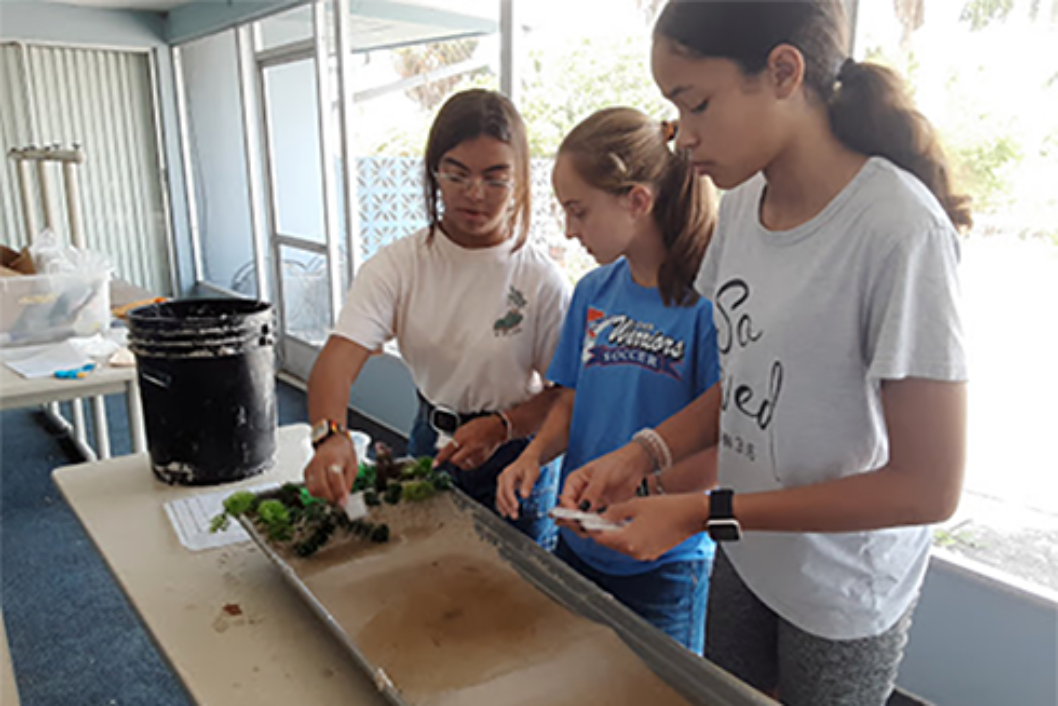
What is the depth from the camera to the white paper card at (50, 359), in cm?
233.2
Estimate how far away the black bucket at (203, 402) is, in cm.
144.4
